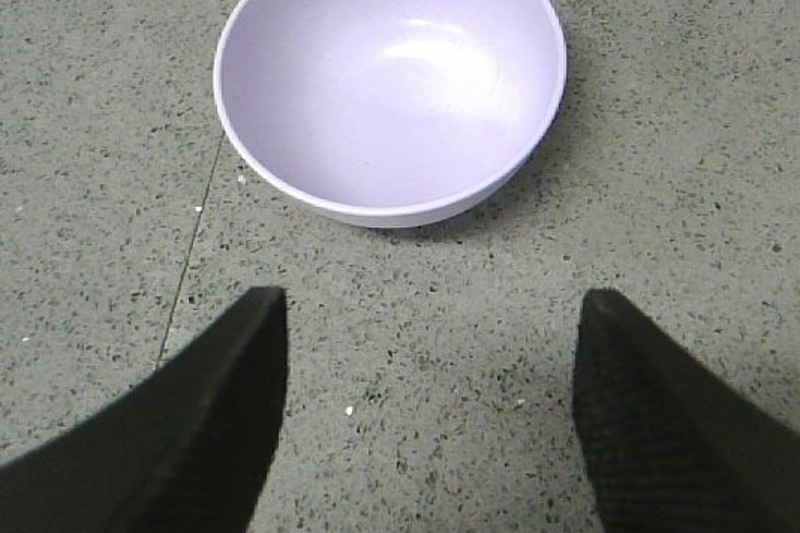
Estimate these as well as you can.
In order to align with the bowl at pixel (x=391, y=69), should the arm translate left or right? left
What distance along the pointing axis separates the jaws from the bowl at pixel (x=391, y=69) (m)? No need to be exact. 0.23 metres
